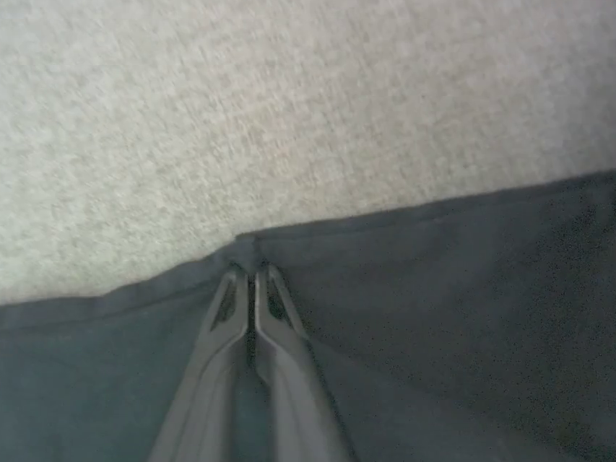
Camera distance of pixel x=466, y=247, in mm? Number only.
93

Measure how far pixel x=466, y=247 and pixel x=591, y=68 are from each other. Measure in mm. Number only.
58

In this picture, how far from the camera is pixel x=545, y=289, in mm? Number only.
94

